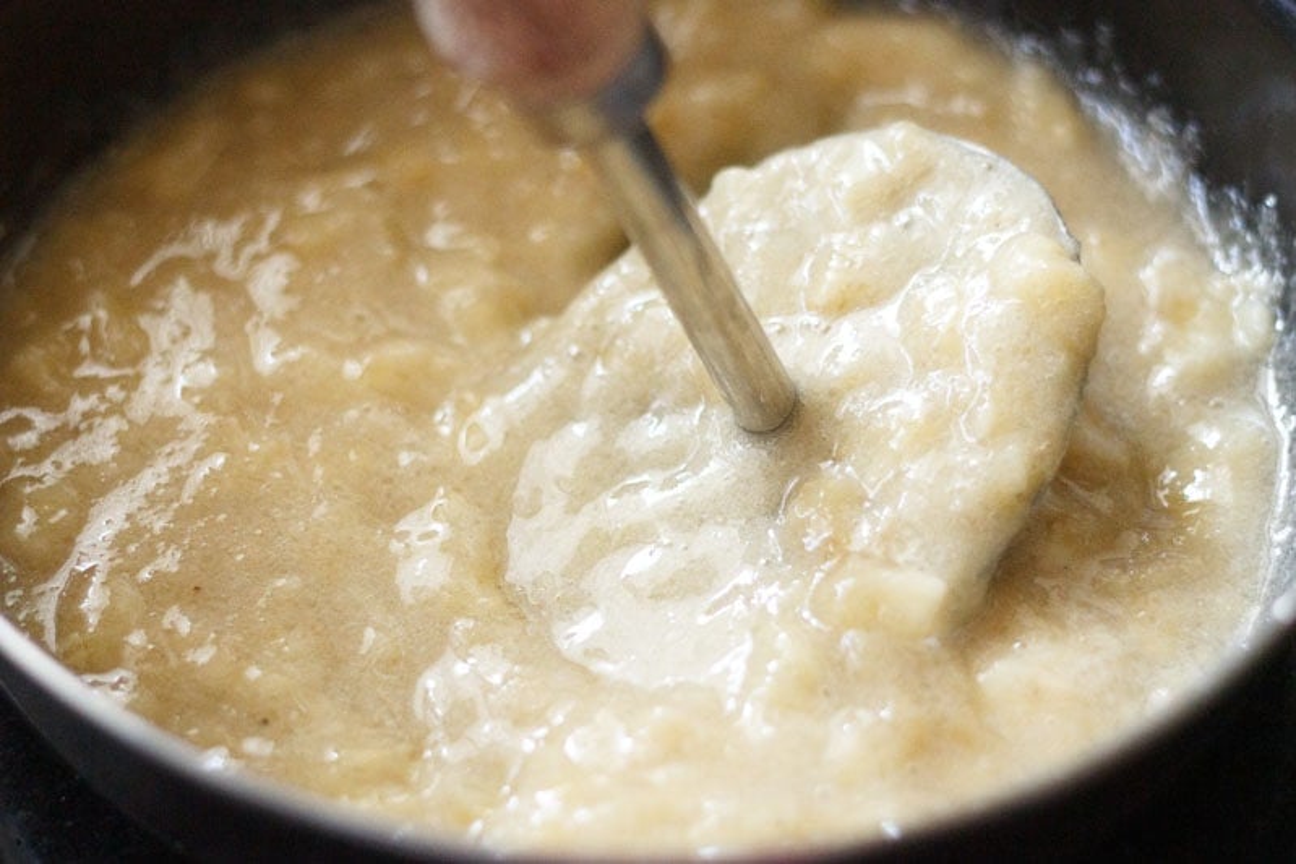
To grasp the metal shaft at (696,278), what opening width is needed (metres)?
About 0.009m.

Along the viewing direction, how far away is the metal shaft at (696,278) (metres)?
About 0.329m.

